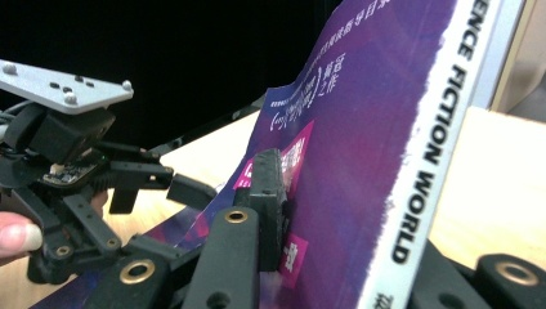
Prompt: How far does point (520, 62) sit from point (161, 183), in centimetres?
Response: 158.3 centimetres.

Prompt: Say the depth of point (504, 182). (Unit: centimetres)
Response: 27.1 centimetres.

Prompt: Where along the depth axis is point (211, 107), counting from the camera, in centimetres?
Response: 150.9 centimetres.

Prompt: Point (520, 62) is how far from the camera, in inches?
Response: 47.5 inches.

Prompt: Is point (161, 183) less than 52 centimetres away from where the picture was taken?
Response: Yes.

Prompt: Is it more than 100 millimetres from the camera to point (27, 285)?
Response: Yes.

